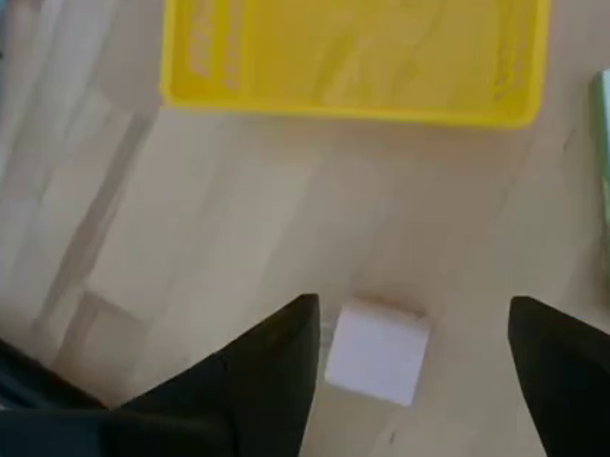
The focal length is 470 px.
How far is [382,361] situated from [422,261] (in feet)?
0.18

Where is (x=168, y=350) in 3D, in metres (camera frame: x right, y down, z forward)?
(-0.077, 0.070, 0.278)

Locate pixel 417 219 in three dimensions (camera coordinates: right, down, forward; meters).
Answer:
(0.058, -0.005, 0.238)

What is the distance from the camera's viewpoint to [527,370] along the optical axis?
3.48 inches

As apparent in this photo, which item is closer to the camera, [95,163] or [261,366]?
[261,366]

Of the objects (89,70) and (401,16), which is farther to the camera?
(89,70)

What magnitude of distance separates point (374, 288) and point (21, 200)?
21.6 cm

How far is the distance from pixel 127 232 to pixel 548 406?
24.9cm

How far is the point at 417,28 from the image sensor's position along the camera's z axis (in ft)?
0.76

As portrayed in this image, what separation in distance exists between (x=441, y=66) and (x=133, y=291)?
0.690ft

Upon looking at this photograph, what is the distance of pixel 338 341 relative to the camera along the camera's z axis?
0.745ft

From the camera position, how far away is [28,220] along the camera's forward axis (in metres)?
0.30

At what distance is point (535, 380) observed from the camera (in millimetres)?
85

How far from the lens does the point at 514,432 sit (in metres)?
0.23

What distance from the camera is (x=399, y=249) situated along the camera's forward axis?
24.1 cm

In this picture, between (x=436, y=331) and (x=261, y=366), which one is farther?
(x=436, y=331)

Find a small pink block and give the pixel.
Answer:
(377,351)

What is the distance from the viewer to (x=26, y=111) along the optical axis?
0.961 ft
